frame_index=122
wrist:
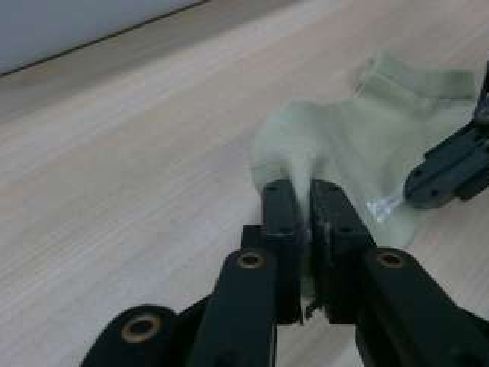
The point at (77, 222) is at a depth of 6.0 inches.
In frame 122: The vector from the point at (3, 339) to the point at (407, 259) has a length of 5.7 inches.
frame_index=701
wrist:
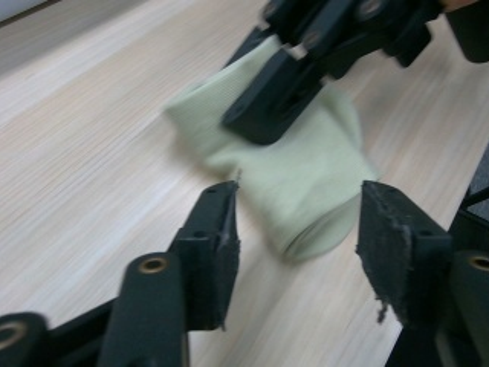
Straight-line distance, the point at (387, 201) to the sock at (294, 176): 2.5 inches.
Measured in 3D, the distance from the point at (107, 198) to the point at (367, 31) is 4.9 inches.
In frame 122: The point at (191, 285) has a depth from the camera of 5.6 inches.
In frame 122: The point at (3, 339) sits 5.1 inches from the camera.
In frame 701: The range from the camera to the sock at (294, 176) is 5.6 inches.
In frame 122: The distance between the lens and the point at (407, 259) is 2.6 inches.
